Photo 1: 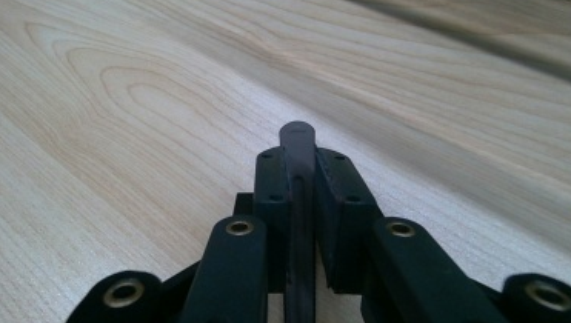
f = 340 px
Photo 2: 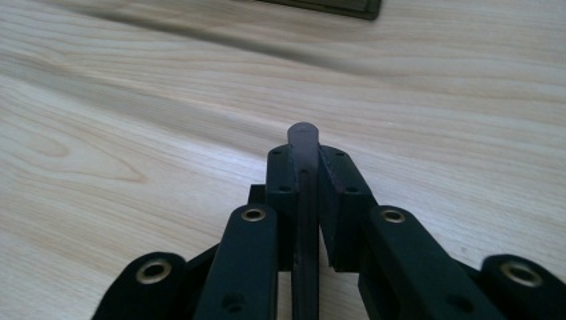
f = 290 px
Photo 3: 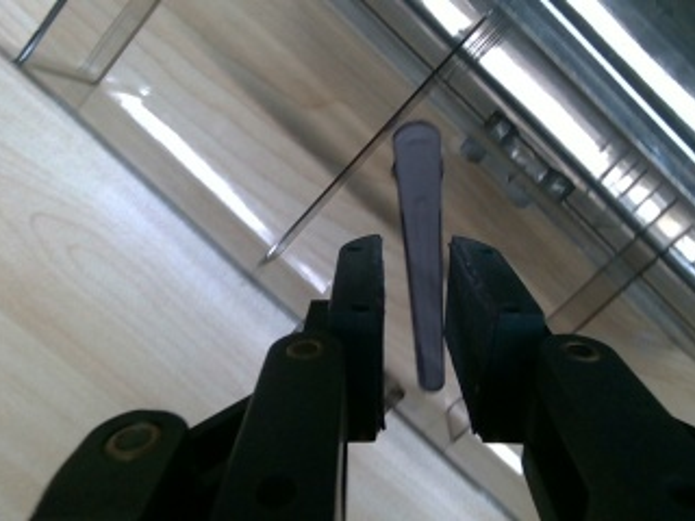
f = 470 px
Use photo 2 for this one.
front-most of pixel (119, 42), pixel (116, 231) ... pixel (116, 231)
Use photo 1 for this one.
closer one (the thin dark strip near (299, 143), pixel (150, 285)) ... pixel (150, 285)
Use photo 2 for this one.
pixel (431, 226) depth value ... 4.7 inches
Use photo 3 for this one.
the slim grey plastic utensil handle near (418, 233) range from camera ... 3.7 inches
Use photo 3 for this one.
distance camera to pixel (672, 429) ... 2.1 inches
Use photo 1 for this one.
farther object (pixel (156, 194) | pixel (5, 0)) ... pixel (5, 0)
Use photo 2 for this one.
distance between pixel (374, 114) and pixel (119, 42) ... 7.0 inches
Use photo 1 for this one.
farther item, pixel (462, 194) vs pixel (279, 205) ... pixel (462, 194)
